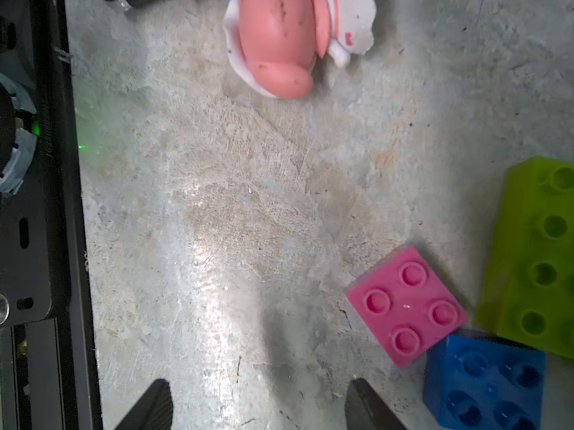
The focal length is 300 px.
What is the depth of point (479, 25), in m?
0.137
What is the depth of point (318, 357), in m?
0.139
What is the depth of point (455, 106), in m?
0.136
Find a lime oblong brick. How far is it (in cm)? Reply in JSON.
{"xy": [562, 255], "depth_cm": 10.6}
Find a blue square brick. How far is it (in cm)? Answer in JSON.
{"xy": [485, 390], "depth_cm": 10.8}
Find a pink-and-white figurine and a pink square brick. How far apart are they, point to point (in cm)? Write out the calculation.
Pink-and-white figurine: pixel (284, 26), depth ≈ 11.9 cm
Pink square brick: pixel (405, 305), depth ≈ 11.4 cm
Gap in the image plane ≈ 11.0 cm
Depth gap = 11.9 − 11.4 = 0.5 cm
Straight-line distance = √(gap in the image plane² + depth gap²) = √(11.0² + 0.5²) = 11.0 cm
